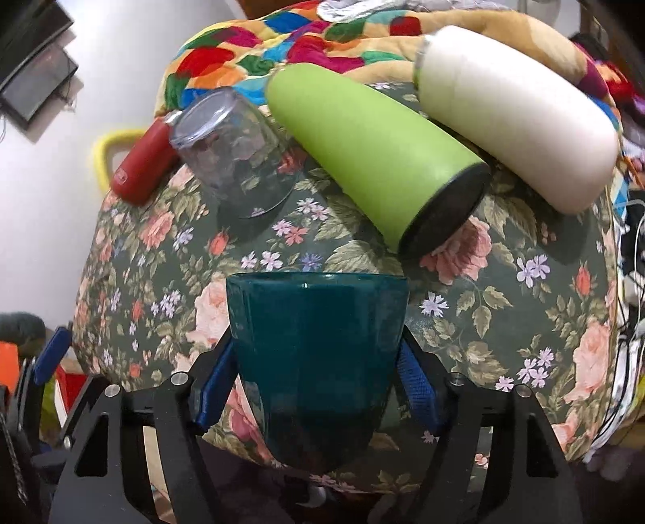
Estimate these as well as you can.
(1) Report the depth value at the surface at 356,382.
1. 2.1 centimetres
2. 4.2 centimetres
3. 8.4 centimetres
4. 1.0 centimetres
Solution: 3
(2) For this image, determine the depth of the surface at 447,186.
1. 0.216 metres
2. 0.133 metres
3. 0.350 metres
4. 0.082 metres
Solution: 4
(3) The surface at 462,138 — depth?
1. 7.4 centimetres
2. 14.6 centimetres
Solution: 2
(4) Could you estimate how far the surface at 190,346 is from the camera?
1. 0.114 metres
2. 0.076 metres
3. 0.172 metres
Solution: 3
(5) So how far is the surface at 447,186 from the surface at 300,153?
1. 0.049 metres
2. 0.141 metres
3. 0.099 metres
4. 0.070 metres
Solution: 2
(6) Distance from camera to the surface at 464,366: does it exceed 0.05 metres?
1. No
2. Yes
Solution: 2
